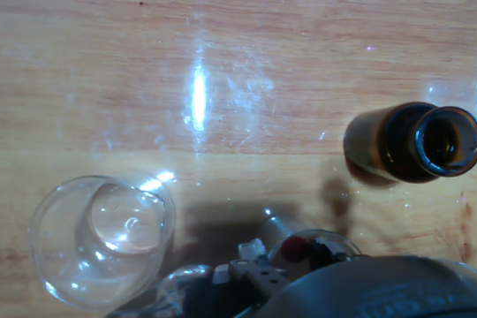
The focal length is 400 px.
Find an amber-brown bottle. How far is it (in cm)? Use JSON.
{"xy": [412, 140], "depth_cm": 24.0}
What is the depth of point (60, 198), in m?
0.331
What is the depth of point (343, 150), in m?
0.339
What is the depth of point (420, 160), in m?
0.239
